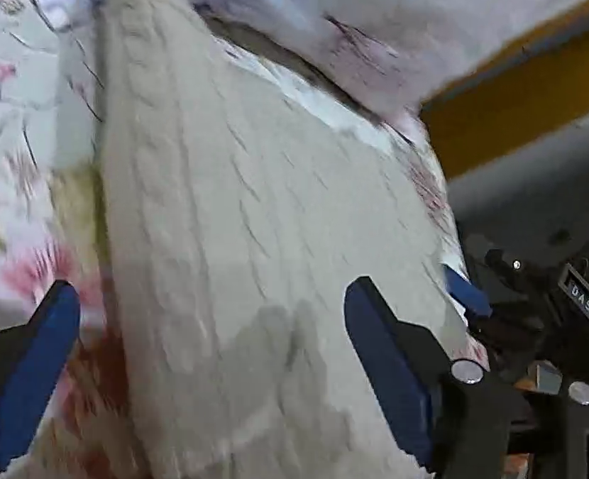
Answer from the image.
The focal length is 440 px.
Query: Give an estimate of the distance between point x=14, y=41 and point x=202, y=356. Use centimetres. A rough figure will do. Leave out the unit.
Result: 14
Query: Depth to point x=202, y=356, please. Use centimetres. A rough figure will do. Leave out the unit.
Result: 12
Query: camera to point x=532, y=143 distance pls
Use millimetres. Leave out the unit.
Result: 1474
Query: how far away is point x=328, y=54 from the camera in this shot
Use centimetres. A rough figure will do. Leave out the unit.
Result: 33
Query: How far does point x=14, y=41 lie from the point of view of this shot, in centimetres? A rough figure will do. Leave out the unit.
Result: 14
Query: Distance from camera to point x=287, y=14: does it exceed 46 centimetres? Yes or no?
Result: No
